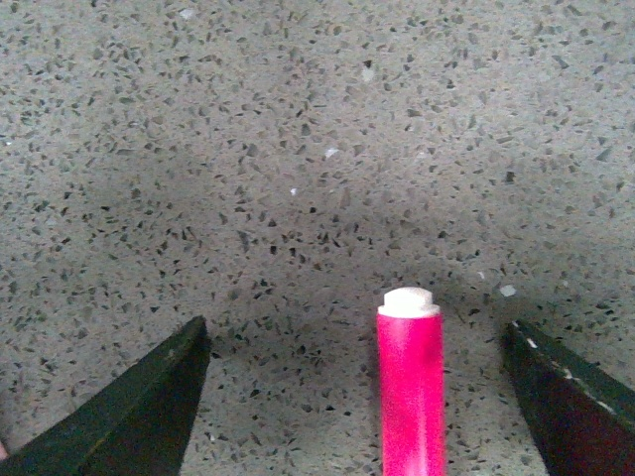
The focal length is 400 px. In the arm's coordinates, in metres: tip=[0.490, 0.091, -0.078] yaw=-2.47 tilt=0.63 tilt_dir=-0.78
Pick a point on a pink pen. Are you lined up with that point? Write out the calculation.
Pink pen: pixel (409, 319)
Spot straight below the gripper: (348, 330)
Offset right in the picture ≈ 0.013 m
Offset up in the picture ≈ 0.004 m
Picture right, in the arm's axes = (cos(yaw), sin(yaw)) = (cos(-2.47), sin(-2.47)) = (-0.783, -0.622)
Picture up, in the arm's axes = (-sin(yaw), cos(yaw)) = (0.622, -0.783)
Move = offset right × picture right + offset up × picture up = 0.013 × (-0.783, -0.622) + 0.004 × (0.622, -0.783) = (-0.008, -0.011) m
Goal = tip + move = (0.490, 0.091) + (-0.008, -0.011) = (0.482, 0.080) m
Distance to move = √((-0.008)² + (-0.011)²) = 0.014 m
Lined up (within 0.02 m)? 0.014 < 0.02, so yes
